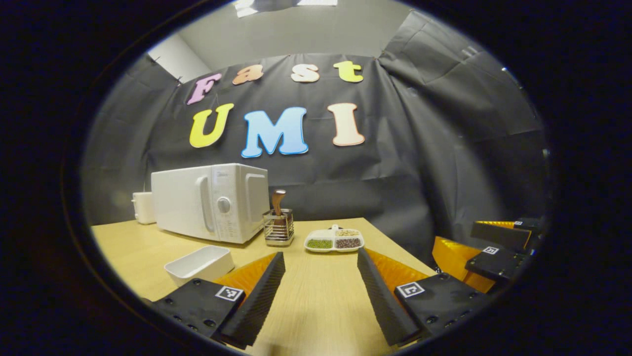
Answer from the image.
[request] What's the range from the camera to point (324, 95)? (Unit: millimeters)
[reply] 840
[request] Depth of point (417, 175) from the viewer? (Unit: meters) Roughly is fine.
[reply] 0.71
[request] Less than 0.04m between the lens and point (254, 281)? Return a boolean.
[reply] False
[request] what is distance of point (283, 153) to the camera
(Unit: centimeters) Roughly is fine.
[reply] 80
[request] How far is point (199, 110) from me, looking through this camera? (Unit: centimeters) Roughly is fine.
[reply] 81
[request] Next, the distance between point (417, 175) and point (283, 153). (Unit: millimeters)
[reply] 723
